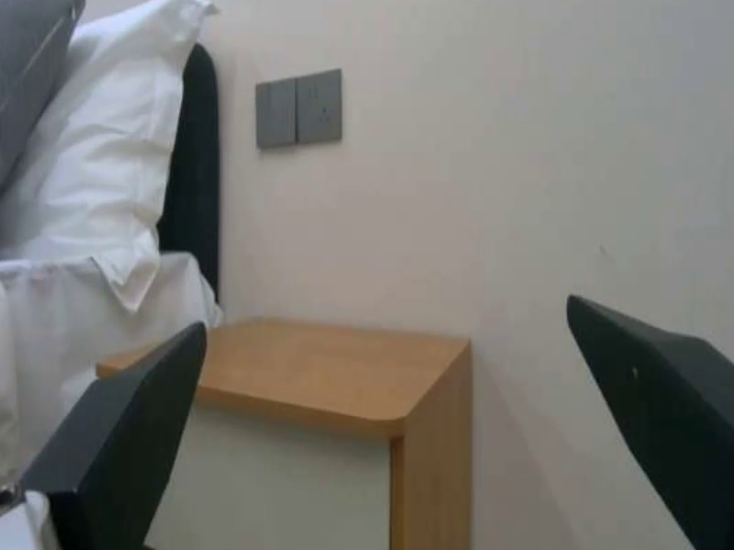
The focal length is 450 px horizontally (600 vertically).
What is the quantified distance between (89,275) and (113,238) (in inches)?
2.99

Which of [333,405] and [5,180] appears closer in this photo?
[333,405]

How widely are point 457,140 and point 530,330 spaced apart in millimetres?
243

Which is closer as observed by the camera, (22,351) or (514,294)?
(22,351)

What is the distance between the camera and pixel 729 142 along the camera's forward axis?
56.3 cm

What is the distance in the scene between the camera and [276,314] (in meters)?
0.851

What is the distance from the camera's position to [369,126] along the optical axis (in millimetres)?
758

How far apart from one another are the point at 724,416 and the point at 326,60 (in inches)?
30.67

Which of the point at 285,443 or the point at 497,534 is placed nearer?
the point at 285,443

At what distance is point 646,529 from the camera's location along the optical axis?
617mm

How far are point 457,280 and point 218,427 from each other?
0.402 m

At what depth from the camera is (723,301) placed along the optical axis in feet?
1.873

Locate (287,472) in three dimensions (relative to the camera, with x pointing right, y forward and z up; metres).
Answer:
(-0.078, 0.436, -0.146)

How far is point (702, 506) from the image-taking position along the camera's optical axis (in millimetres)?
82

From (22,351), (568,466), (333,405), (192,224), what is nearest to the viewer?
(333,405)

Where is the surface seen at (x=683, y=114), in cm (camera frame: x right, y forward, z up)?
(40.6, 58.1, 15.5)

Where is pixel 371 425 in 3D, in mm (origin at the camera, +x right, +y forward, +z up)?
(4, 387, -98)

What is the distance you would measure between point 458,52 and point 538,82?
0.409ft

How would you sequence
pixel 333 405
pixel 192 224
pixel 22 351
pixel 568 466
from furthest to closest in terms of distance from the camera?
pixel 192 224
pixel 568 466
pixel 22 351
pixel 333 405

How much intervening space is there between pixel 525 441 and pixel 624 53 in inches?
16.96

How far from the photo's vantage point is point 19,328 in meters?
0.532

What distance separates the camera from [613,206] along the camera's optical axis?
617mm

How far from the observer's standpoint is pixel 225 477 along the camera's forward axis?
469 mm
